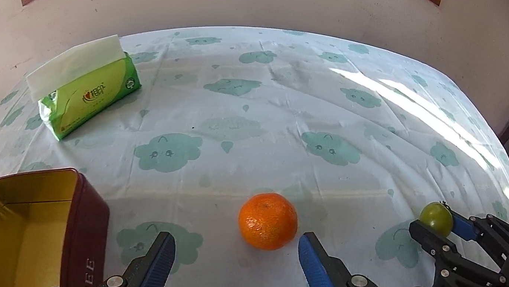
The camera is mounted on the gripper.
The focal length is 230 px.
Pulled directly away from the camera, would the large orange mandarin at column 267, row 218 lead the way ahead of the green tissue pack?

no

If the large orange mandarin at column 267, row 218 and the green tissue pack were swept rightward together in the camera's view, which of the green tissue pack or the large orange mandarin at column 267, row 218 would be at the back, liable to be bumped from behind?

the green tissue pack

For an arm entering from the left edge of the camera's view, which of the green tissue pack or the large orange mandarin at column 267, row 218 is first in line?

the green tissue pack

If a horizontal line sweeps down the photo from its top edge, which would it touch first, the large orange mandarin at column 267, row 218 or the green tissue pack?

the green tissue pack

If two balls were rolled at equal speed straight from the camera, one to the large orange mandarin at column 267, row 218 and one to the green tissue pack, which object would be hit later, the large orange mandarin at column 267, row 218 or the green tissue pack?

the green tissue pack

